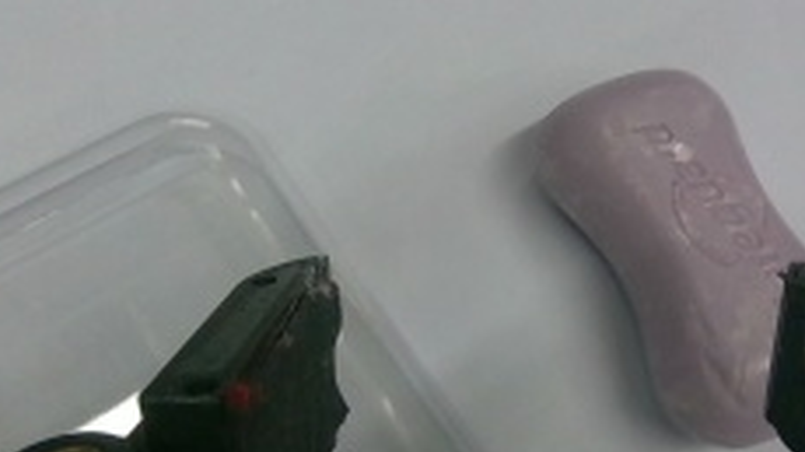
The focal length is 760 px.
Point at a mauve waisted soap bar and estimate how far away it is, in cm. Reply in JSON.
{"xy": [684, 247], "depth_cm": 16.5}
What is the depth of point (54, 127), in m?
0.193
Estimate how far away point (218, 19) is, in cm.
21.1
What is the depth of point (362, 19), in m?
0.216
